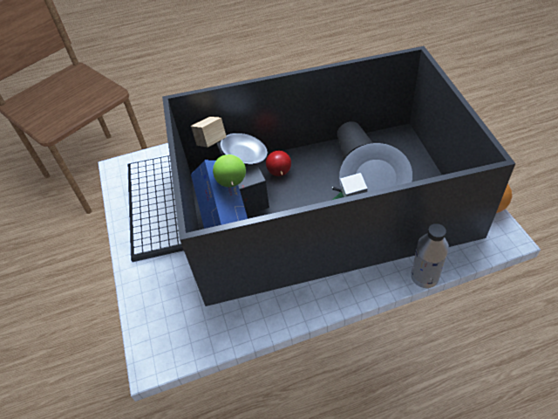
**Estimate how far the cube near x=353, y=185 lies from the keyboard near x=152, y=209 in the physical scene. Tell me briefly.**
From the keyboard near x=152, y=209 to the cube near x=353, y=185 it is 18.1 inches.

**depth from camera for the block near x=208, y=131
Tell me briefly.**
The camera is separated from the block near x=208, y=131 by 42.1 inches.

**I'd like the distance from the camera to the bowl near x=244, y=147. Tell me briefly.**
The distance from the camera to the bowl near x=244, y=147 is 44.3 inches.

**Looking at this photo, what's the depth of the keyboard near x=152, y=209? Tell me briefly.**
Along the camera's viewing axis, the keyboard near x=152, y=209 is 45.0 inches out.

